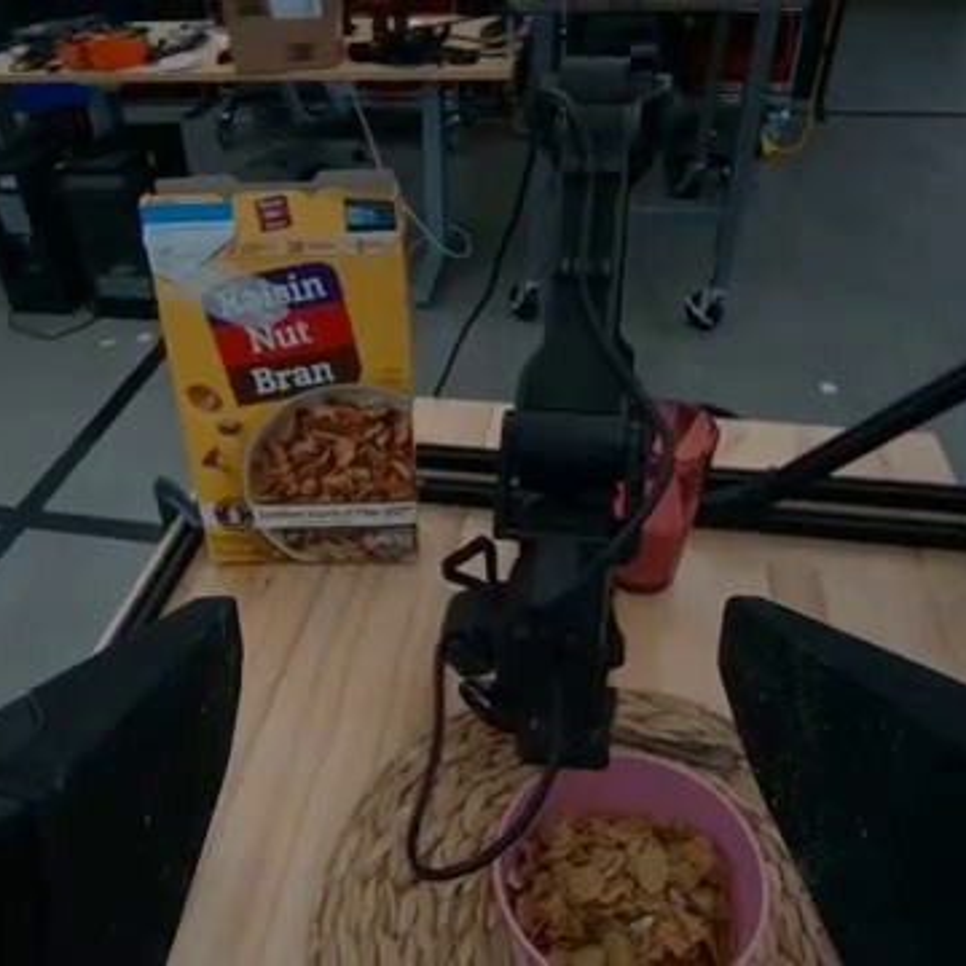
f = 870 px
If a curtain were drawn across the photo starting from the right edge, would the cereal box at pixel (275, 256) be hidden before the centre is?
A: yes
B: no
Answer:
B
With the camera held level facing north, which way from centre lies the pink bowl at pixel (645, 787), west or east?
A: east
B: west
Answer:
A
